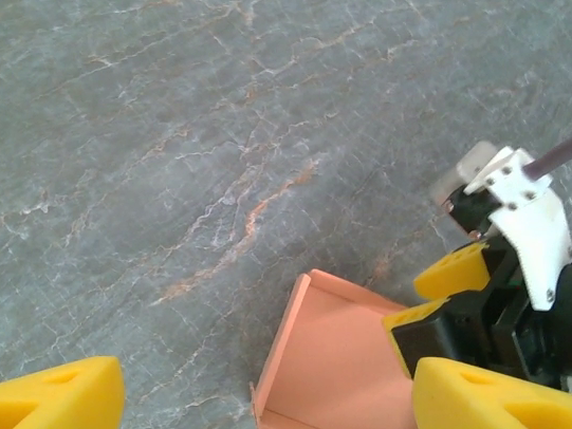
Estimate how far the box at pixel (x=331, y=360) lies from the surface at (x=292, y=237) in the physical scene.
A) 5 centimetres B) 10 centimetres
B
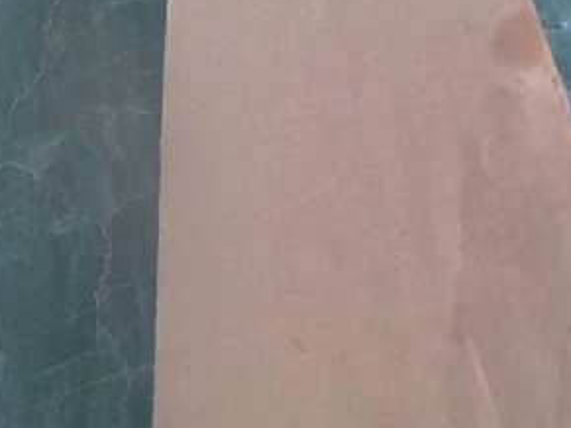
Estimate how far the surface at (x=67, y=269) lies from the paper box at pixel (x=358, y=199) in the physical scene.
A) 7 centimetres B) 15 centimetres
B
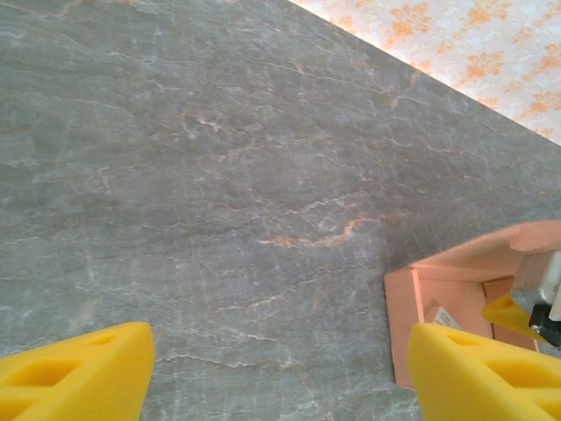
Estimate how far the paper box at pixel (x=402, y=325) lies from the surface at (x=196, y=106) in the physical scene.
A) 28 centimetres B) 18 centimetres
A
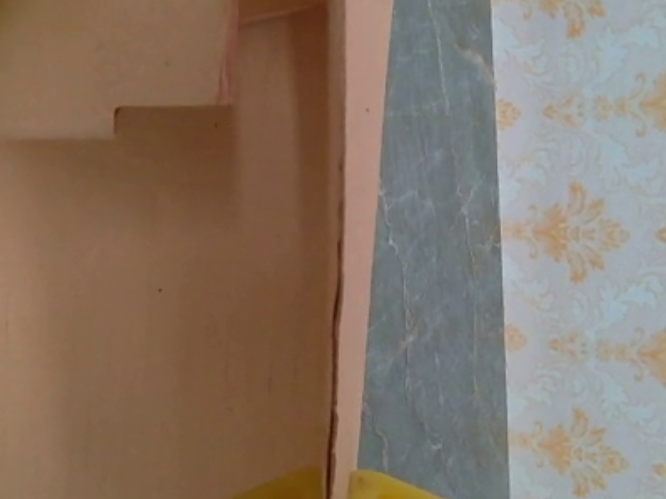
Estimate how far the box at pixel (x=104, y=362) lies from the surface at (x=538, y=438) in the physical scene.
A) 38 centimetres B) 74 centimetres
A
